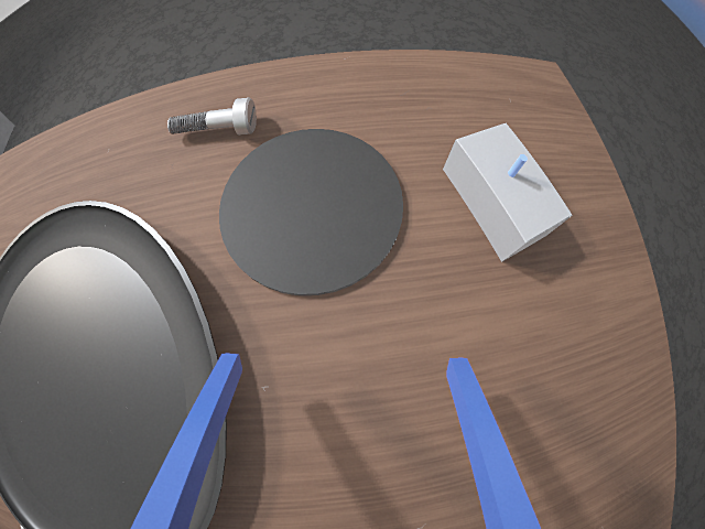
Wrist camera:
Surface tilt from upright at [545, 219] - 90 degrees
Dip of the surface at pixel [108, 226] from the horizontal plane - 22 degrees
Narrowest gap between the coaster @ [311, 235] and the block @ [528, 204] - 3.0cm
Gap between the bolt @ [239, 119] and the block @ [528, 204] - 11.6cm
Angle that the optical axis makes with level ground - 73 degrees
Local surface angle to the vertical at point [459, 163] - 0 degrees
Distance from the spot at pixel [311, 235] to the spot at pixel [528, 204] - 11.0cm
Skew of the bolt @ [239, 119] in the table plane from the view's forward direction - 88 degrees
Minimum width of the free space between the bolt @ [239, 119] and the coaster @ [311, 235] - 1.1cm
